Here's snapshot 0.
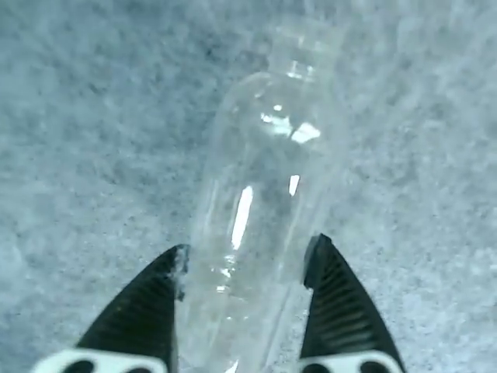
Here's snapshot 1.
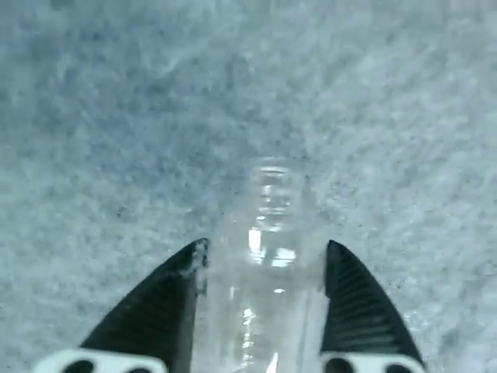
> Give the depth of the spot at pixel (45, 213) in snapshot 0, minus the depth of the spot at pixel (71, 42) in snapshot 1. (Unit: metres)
0.020 m.
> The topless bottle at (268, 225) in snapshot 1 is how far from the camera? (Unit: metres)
0.128 m.
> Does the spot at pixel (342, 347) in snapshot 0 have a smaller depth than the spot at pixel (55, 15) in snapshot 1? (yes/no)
Yes.
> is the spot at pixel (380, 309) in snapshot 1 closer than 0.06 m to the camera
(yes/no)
No.
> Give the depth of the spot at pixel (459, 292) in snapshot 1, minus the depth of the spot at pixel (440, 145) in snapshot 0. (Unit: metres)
0.023 m.
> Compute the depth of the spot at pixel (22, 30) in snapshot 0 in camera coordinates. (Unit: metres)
0.109 m.
